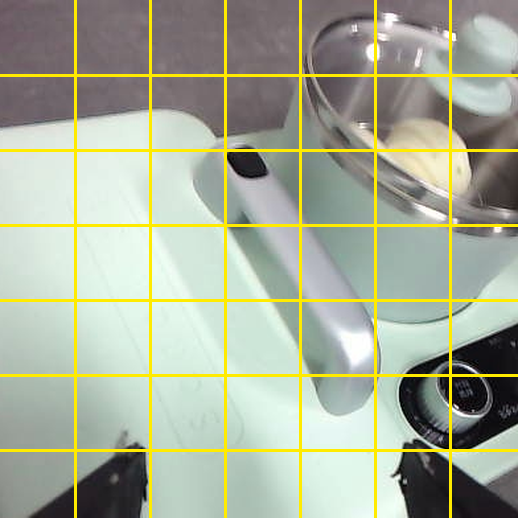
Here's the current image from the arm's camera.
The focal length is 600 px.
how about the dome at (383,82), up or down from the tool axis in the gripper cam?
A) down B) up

B) up

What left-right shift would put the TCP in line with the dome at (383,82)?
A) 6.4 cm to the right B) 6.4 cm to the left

A) 6.4 cm to the right

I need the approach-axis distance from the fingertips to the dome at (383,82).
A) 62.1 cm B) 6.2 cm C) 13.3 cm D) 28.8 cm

D) 28.8 cm

